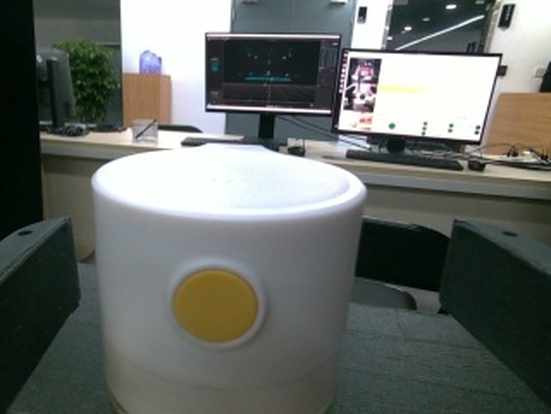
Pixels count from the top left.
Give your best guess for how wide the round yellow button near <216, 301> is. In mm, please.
14 mm
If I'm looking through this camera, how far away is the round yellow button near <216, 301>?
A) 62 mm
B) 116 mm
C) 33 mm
A) 62 mm
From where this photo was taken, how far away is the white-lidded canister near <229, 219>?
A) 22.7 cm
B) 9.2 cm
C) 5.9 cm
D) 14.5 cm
C) 5.9 cm
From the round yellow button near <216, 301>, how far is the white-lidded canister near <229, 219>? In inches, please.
0.5 in
